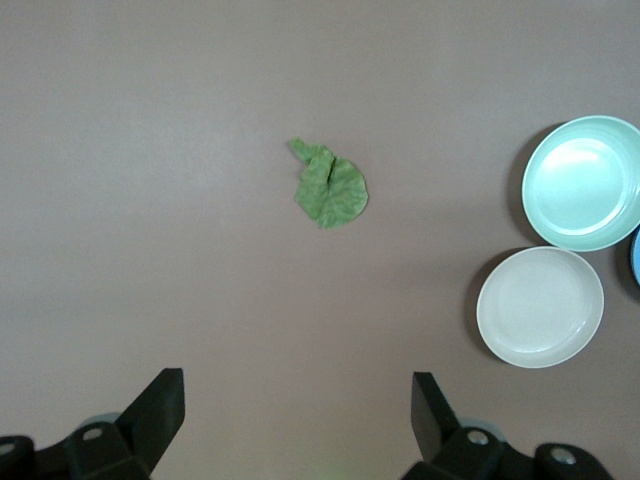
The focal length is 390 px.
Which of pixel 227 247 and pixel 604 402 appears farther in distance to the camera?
pixel 604 402

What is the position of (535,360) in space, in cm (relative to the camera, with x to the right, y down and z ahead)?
(34.2, 18.7, 62.0)

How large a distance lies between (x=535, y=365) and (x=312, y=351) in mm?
358

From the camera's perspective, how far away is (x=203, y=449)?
0.664 metres

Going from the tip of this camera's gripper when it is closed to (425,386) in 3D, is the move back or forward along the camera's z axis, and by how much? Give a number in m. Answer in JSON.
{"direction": "back", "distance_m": 0.028}

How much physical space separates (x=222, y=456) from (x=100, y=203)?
1.537 feet

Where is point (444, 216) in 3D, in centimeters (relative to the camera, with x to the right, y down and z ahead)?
(18.8, -4.3, 60.1)

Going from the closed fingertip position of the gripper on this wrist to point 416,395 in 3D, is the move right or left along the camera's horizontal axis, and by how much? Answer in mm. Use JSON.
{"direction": "right", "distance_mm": 45}

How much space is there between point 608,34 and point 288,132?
486 millimetres

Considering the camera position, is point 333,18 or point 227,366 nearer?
point 333,18

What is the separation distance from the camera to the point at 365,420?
0.656 m

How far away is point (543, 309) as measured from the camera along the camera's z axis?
2.027ft

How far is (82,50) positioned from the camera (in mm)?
560

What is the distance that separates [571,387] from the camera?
647 millimetres

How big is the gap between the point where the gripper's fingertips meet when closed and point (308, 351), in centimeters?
48.6

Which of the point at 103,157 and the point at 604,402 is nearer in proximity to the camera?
the point at 103,157

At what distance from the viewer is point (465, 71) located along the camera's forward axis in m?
0.566

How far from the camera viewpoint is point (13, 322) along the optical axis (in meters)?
0.627

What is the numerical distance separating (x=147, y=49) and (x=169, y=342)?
1.479ft

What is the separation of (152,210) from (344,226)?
0.298 m

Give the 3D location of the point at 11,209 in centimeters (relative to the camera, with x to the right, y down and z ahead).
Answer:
(-48.4, -5.4, 59.7)

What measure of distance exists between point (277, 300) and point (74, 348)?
0.348m

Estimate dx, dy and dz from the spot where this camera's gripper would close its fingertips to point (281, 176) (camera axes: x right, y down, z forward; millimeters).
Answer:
(-53, -165, 426)

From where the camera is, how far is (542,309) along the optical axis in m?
0.618

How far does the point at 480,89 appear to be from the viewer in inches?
22.44
